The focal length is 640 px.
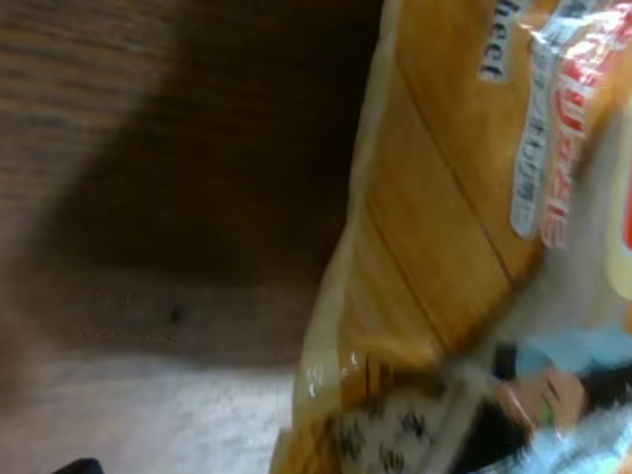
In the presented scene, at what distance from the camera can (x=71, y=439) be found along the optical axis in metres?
0.12

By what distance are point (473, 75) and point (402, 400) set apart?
0.05 metres

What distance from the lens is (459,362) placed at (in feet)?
0.31

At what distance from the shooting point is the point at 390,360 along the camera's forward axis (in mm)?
96

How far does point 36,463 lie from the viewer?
0.12 metres

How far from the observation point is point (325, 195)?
11.9 cm

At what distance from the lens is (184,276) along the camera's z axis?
0.371 ft

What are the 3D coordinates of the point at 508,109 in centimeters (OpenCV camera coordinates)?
(2.8, -1.9, 9.0)

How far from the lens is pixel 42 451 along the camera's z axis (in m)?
0.12

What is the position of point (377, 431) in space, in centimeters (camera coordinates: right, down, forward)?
(0.9, 2.9, 9.4)

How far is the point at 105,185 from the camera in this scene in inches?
3.98

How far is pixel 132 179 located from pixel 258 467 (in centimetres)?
7.1

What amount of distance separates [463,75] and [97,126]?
52mm

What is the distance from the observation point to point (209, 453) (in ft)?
0.43

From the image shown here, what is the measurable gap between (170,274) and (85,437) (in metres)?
0.03

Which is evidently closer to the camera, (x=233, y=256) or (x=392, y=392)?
(x=392, y=392)

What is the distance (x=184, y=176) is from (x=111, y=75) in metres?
0.02

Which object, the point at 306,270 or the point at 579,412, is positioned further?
the point at 306,270

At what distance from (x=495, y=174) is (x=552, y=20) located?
23mm

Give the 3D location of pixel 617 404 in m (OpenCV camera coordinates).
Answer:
(0.046, 0.026, 0.091)

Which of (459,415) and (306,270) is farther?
(306,270)
